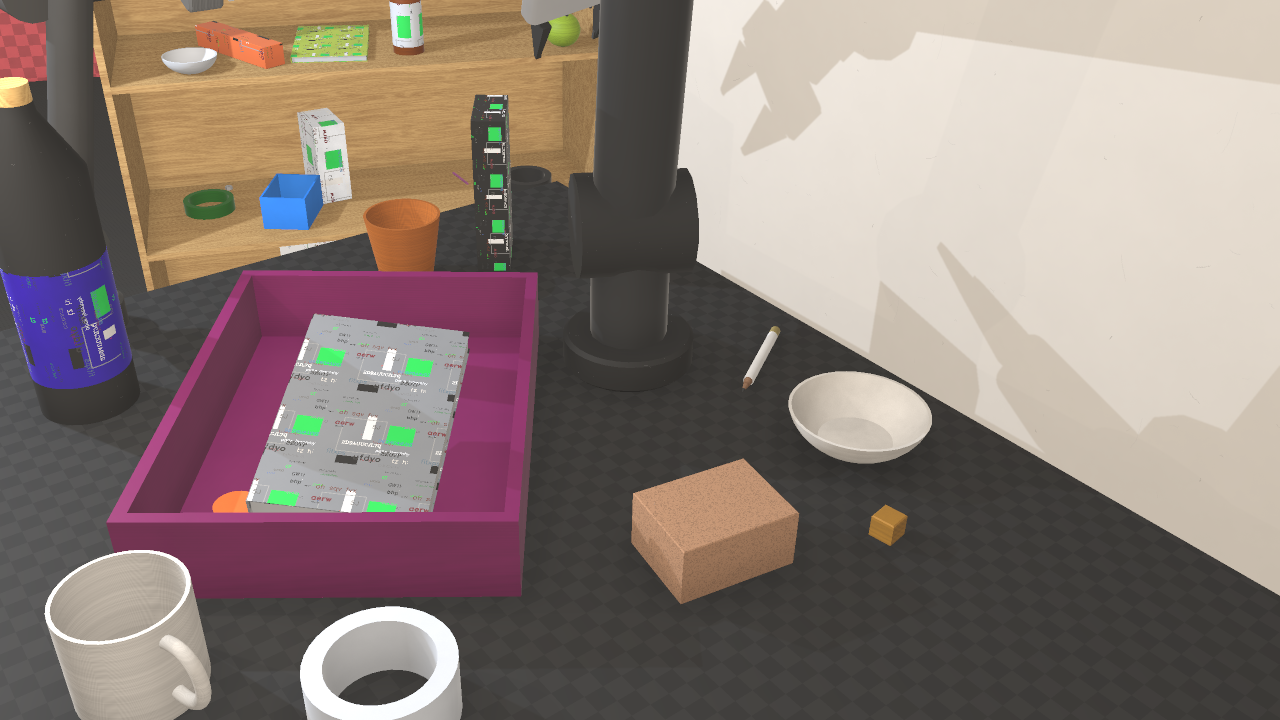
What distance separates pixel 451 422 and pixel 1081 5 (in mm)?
724

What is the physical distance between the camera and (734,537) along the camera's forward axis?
35.06 inches

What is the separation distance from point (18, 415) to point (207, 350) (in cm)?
20.2

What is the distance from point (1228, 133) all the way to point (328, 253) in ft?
3.18

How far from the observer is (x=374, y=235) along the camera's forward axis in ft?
4.21

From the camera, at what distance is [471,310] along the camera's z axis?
120.9 cm

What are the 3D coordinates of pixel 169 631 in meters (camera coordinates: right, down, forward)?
(-0.308, 0.178, 0.760)

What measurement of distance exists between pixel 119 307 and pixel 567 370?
1.397ft

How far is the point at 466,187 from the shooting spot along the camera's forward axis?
245.3cm

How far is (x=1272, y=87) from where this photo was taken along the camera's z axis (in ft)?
3.32

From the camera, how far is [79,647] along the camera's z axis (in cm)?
73.8

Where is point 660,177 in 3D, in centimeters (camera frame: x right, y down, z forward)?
(1.9, -16.5, 105.1)

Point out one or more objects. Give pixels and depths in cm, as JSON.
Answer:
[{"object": "box", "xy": [713, 529], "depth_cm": 89.4}]

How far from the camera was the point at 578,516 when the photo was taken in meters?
0.99

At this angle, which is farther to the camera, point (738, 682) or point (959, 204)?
point (959, 204)

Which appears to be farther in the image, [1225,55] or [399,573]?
[1225,55]

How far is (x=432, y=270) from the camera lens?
4.382ft

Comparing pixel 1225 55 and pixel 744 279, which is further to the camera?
pixel 744 279
